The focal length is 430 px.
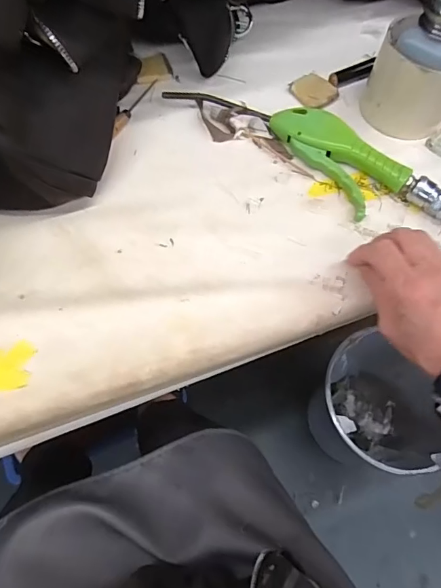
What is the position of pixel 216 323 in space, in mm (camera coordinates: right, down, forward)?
(-3, 21, 310)

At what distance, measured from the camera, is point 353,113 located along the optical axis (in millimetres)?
414

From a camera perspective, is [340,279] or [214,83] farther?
[214,83]

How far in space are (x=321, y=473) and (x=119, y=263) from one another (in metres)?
0.768

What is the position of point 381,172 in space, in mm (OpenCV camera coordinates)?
(135, -101, 363)

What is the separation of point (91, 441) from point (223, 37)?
616 mm

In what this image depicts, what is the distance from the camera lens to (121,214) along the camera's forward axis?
34.9cm

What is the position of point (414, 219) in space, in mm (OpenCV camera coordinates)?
(162, -62, 363)

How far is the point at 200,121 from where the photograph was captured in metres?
0.399

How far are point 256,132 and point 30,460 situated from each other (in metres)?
0.616

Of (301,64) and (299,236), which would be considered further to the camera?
(301,64)

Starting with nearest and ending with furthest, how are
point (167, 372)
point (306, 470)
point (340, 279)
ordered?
point (167, 372)
point (340, 279)
point (306, 470)

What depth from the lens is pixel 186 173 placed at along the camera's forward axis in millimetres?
371

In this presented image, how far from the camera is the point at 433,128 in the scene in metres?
0.391

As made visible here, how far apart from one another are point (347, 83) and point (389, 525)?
835 mm

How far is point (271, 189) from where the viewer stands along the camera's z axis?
0.369 m

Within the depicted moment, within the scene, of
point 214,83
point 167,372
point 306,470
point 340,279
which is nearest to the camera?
point 167,372

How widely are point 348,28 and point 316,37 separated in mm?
37

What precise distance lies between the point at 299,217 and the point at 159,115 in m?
0.166

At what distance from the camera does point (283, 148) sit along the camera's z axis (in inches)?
15.32

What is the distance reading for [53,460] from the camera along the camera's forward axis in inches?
27.20

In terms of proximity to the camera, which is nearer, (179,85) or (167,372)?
(167,372)

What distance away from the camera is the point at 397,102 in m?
0.375
